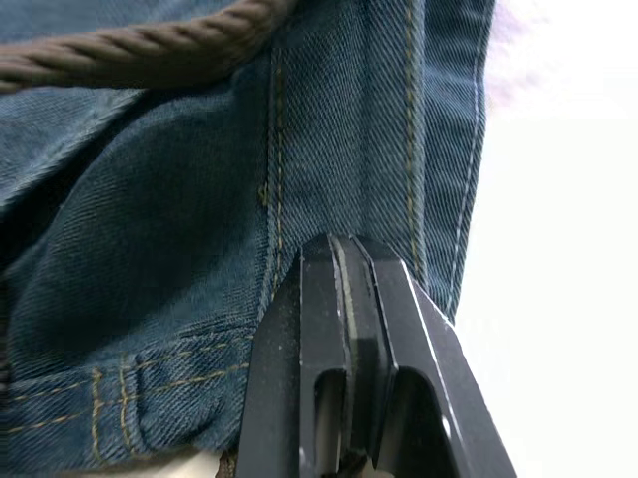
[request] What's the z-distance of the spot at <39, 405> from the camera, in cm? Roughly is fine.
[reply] 9 centimeters.
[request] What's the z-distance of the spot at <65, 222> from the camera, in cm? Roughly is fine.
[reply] 9 centimeters.
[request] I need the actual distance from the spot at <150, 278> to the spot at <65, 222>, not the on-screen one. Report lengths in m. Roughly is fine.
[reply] 0.02 meters.
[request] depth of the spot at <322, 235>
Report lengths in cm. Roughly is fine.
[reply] 9 centimeters.
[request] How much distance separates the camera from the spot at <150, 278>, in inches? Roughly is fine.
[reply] 4 inches.
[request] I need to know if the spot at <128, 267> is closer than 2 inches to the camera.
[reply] No.
